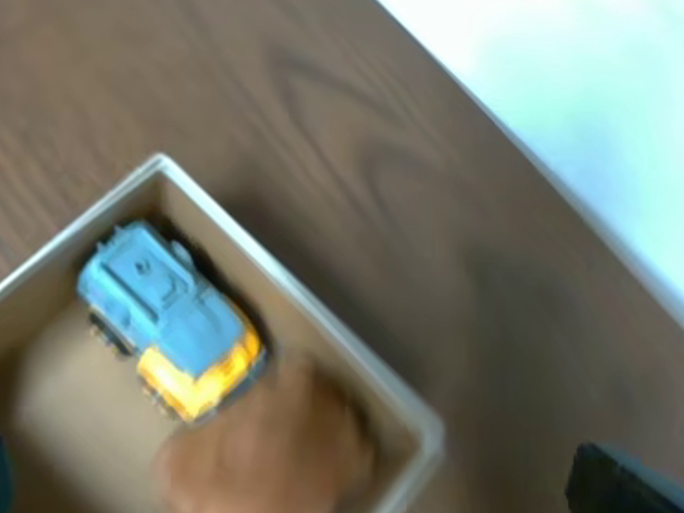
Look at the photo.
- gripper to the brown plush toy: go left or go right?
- Left
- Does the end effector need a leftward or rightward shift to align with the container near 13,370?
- Left
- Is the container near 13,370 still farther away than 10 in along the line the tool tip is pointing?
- No
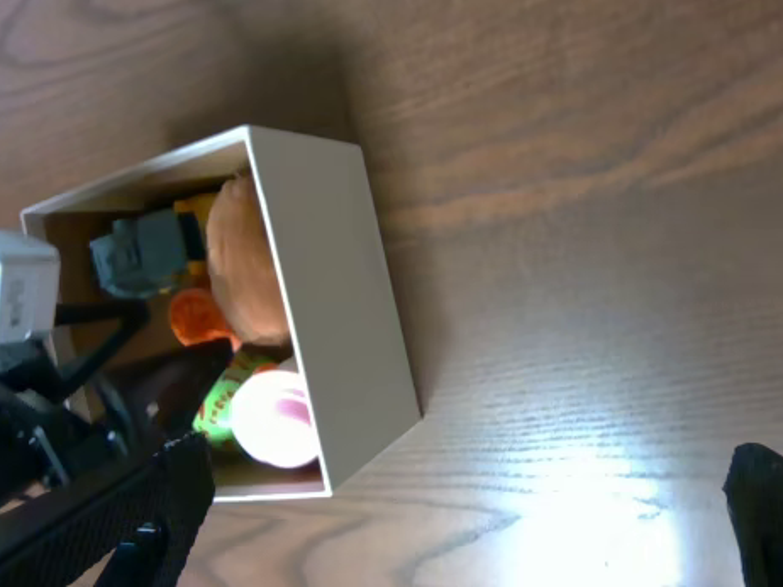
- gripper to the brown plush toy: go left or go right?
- Left
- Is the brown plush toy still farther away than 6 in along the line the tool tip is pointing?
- Yes
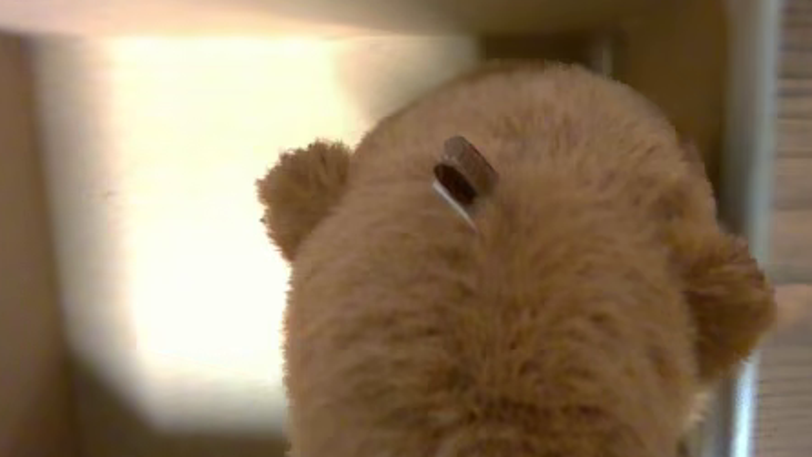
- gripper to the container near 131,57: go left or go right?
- Left
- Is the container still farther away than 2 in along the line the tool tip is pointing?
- Yes
